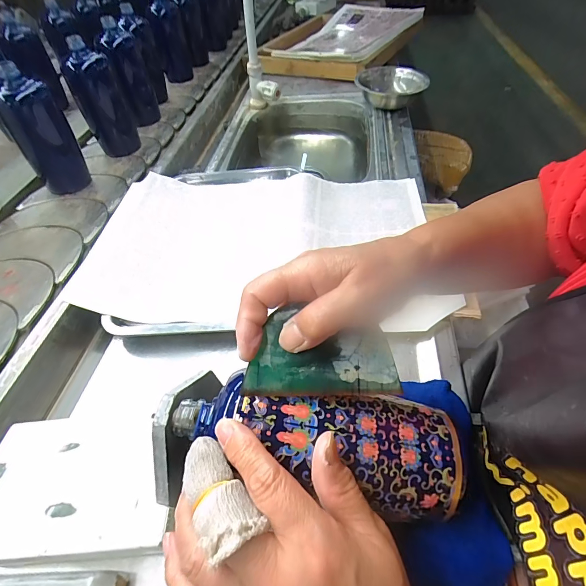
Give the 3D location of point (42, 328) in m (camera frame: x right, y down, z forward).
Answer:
(-0.295, 0.041, 0.416)

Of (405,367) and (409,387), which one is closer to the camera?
(409,387)

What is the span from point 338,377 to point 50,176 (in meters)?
0.66

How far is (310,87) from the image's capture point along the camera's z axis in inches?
37.52

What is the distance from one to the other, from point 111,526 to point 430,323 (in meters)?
0.34

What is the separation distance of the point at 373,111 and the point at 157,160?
0.50 metres

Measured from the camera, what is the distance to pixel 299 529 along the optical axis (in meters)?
0.16

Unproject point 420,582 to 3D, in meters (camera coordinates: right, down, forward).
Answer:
(0.084, 0.190, 0.223)

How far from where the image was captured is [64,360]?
0.43 meters

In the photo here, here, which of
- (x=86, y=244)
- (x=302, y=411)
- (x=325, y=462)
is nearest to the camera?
(x=325, y=462)

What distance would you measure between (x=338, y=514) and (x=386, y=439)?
0.06 metres

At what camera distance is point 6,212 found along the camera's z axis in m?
0.60

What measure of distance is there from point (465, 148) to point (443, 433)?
1.17 m

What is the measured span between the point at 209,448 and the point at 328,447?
0.07 meters

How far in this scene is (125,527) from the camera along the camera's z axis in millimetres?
266

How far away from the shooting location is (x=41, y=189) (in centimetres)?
63.6

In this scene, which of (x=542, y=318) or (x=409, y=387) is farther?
(x=409, y=387)

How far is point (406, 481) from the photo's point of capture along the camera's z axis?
0.678ft

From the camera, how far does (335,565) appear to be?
152mm

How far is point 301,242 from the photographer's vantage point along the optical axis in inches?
18.98

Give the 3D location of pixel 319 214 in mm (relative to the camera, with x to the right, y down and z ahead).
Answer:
(42, -122, 527)

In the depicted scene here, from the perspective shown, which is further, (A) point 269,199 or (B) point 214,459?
(A) point 269,199

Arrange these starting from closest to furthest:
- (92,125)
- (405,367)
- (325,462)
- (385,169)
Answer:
1. (325,462)
2. (405,367)
3. (385,169)
4. (92,125)
